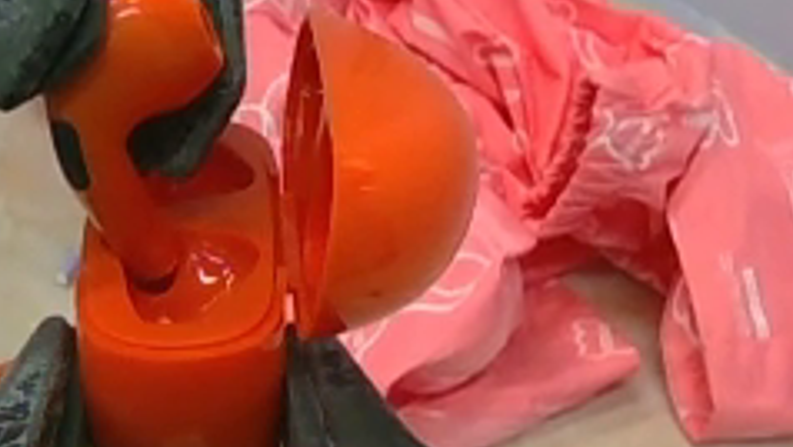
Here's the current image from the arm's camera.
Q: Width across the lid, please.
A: 1.9 centimetres
